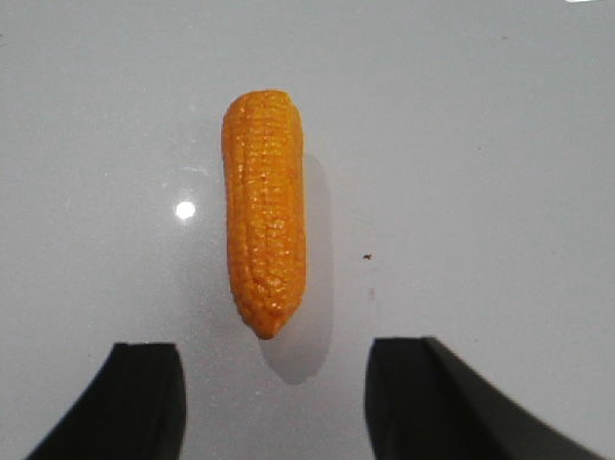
[request] What's the distance to the corn from the camera position? Tell me briefly.
[reply] Looking through the camera, the corn is about 29.4 cm away.
[request] Not the length, the width: how wide is the corn? Tell me briefly.
[reply] Side to side, the width of the corn is about 3.8 cm.
[request] Measure the corn for me, longest side. Tell me briefly.
[reply] The estimate for the length of the corn is 13.1 cm.
